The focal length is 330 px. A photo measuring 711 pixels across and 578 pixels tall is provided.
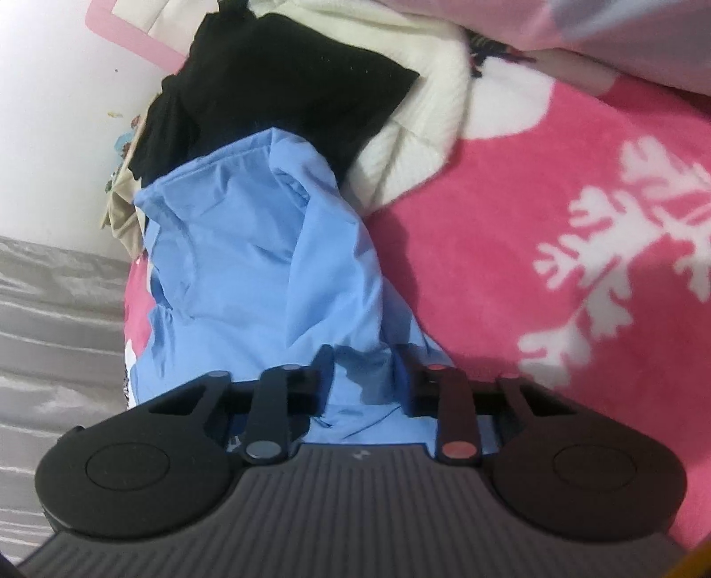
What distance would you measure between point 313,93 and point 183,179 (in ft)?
0.353

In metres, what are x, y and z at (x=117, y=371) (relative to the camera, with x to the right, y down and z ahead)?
(-1.058, 0.399, 1.111)

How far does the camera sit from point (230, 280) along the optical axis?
0.736 feet

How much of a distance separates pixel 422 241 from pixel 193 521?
169 millimetres

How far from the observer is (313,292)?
0.162 meters

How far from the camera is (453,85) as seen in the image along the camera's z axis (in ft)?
0.576

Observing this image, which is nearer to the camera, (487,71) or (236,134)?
(487,71)

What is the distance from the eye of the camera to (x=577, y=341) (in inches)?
4.72

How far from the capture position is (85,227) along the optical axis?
3.814ft

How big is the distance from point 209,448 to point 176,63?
132.9 centimetres

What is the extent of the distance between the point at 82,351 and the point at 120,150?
2.800 ft

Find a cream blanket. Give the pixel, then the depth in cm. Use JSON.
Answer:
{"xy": [422, 111], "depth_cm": 18.6}

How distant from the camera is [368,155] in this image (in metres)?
0.206

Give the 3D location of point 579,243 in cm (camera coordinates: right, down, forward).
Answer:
(9.9, -1.7, 12.6)

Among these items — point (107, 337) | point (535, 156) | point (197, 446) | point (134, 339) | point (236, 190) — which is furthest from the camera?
point (107, 337)

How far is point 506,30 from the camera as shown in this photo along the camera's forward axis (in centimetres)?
12.9

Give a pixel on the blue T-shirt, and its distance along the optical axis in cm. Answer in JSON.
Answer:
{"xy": [266, 266], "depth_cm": 20.4}

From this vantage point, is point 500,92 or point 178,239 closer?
point 500,92

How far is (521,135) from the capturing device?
5.97 inches
